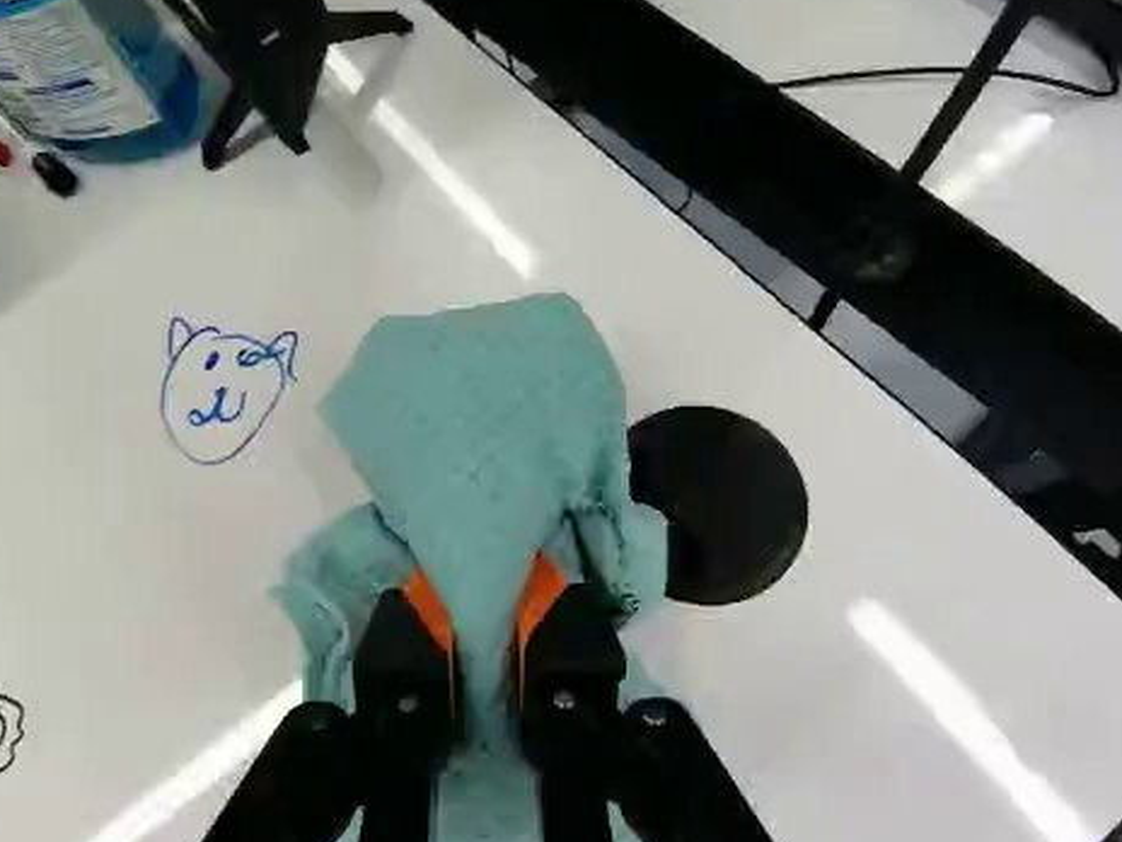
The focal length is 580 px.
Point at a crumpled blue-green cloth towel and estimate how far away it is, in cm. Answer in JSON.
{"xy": [479, 412], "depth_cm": 16.9}
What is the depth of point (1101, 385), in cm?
26.2
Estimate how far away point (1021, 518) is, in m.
0.238
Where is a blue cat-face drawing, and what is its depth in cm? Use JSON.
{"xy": [221, 390], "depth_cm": 31.3}
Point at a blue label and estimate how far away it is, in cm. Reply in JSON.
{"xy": [56, 54], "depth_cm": 29.4}
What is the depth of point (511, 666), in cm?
13.6
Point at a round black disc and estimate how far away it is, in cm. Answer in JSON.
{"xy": [731, 504], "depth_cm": 25.6}
